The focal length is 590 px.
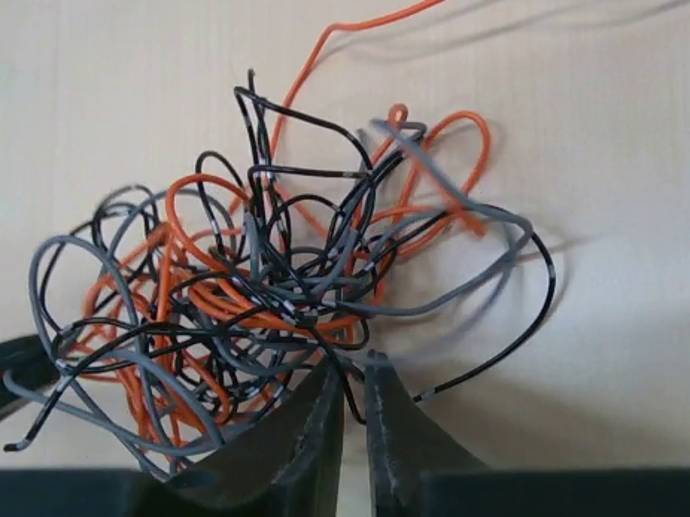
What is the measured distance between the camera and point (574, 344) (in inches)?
5.41

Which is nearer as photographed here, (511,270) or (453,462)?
(453,462)

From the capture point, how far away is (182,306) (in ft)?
0.538

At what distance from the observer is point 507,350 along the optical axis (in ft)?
0.483

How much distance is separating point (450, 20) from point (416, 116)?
0.094ft

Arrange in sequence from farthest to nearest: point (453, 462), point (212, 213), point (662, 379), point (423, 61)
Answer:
point (212, 213), point (423, 61), point (662, 379), point (453, 462)

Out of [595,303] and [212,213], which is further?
[212,213]

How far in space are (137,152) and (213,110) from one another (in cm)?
4.8

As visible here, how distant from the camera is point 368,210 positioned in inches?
6.61

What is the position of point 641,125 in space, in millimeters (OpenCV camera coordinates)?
(69, -31, 135)

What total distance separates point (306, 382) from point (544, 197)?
76 millimetres

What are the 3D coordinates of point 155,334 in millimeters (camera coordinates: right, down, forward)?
(-49, 20, 153)

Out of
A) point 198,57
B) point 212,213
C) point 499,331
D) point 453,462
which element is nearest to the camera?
point 453,462

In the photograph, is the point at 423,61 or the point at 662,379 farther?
the point at 423,61

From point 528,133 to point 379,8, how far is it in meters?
0.068

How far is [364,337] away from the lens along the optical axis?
17.2 centimetres

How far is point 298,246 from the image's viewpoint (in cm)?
19.2

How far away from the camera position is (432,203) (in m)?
0.166

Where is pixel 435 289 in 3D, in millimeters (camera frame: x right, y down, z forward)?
(25, 9, 162)

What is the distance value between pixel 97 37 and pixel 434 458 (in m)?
0.277

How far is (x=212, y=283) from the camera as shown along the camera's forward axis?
16.5cm

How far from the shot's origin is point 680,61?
0.131 metres

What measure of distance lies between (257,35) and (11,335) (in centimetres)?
20.5
